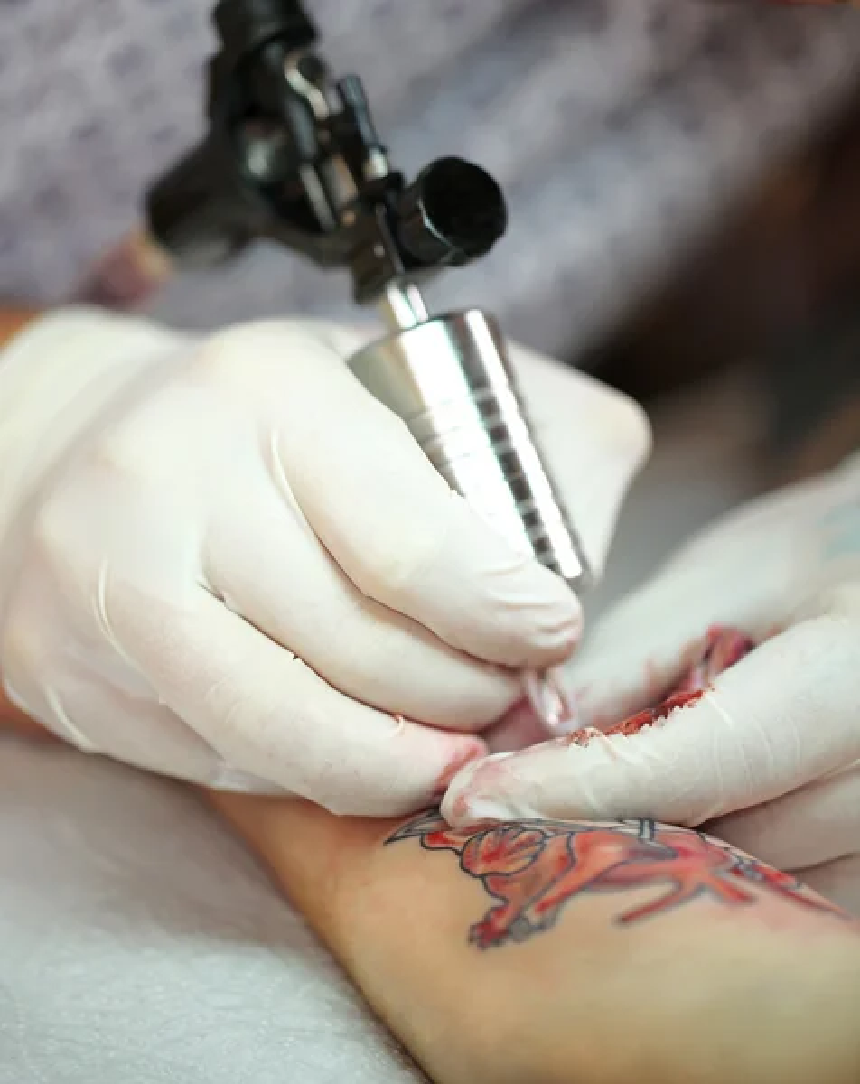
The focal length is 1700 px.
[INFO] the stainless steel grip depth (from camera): 28.1 cm
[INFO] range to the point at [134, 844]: 30.9 cm
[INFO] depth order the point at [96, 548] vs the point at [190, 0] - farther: The point at [190, 0]
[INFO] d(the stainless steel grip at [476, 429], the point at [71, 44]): 15.6 cm
